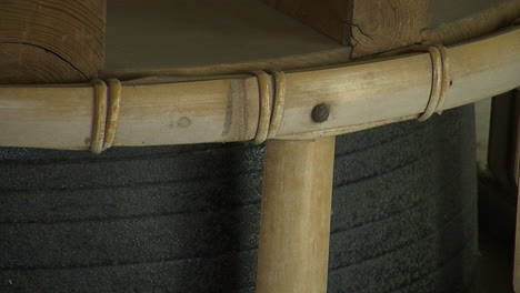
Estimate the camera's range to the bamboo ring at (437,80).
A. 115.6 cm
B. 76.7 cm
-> A
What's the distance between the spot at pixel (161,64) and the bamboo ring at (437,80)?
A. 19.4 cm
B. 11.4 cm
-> A
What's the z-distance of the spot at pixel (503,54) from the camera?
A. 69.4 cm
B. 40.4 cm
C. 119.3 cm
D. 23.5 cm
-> C
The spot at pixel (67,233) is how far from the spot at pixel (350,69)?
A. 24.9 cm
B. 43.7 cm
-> A
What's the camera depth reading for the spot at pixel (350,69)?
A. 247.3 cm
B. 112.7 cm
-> B
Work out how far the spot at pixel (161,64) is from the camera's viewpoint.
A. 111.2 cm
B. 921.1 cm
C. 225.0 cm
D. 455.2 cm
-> A
